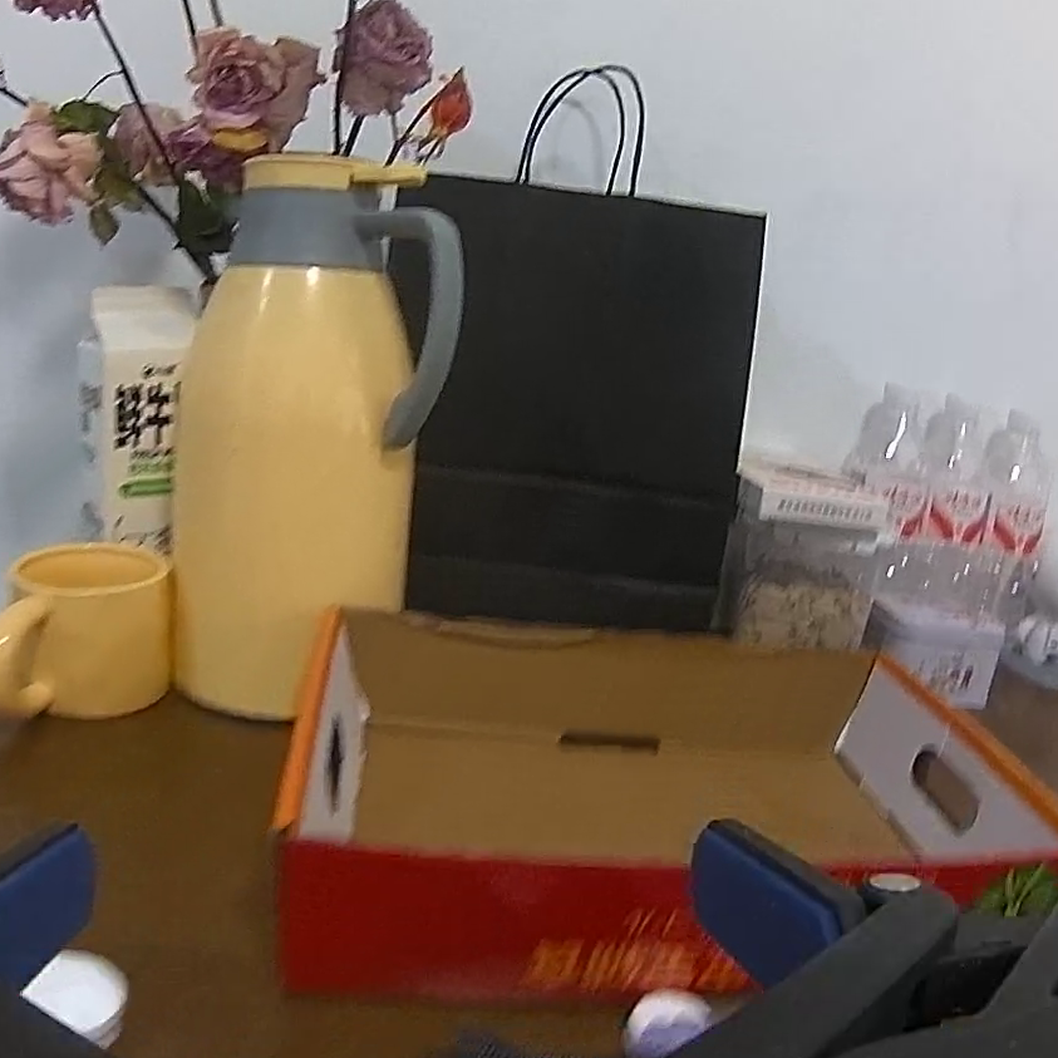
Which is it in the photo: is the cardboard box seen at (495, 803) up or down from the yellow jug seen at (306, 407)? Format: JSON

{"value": "down"}

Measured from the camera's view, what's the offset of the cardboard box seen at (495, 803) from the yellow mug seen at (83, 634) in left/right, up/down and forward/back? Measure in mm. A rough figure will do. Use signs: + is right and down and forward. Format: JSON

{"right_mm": 218, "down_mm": 83, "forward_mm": -31}

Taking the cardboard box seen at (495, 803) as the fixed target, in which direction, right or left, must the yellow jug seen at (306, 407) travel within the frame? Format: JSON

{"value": "right"}

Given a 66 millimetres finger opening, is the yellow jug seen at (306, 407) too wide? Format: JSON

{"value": true}

